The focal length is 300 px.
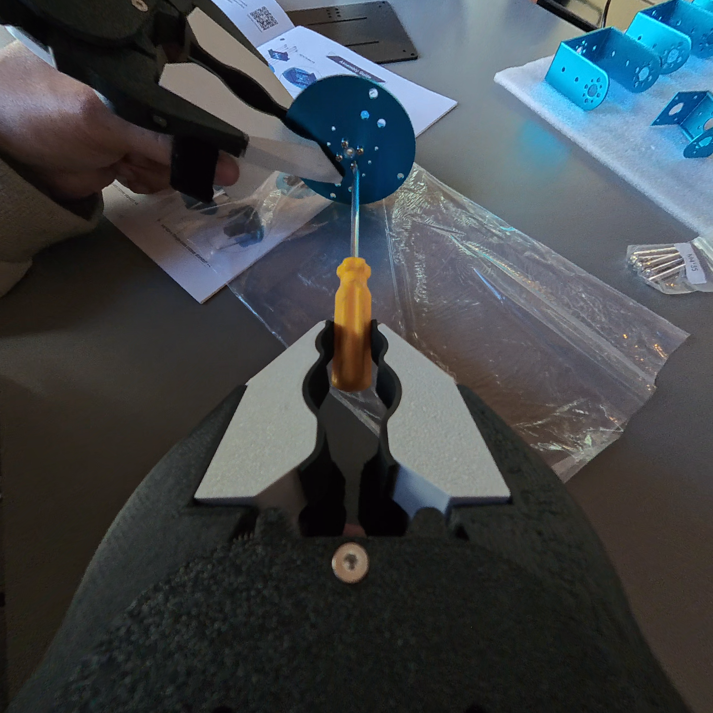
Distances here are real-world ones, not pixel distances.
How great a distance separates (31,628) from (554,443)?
0.815 feet

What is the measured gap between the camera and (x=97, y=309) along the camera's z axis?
0.188m

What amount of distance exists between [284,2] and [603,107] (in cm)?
37.5

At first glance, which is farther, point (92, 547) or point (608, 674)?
point (92, 547)

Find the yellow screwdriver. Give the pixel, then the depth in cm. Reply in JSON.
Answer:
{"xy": [352, 328], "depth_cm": 13.6}

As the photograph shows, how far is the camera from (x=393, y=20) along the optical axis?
334mm

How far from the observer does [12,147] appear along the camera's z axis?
156mm

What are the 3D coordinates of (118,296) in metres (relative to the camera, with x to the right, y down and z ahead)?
(-0.153, -0.038, 0.192)

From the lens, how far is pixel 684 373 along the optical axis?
0.545 feet

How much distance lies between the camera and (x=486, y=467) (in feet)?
0.227

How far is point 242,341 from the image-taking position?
178mm

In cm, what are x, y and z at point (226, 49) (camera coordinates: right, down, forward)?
(-6.9, -16.3, 15.9)

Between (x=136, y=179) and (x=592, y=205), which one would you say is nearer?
(x=136, y=179)

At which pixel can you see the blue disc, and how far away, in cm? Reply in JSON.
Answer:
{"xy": [355, 142], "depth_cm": 17.9}

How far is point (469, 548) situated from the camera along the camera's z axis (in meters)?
0.051

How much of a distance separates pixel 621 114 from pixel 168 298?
1.283 feet

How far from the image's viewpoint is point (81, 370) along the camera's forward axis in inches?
6.76

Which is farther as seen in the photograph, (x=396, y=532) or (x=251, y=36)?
(x=251, y=36)

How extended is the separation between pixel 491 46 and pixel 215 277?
0.374 meters
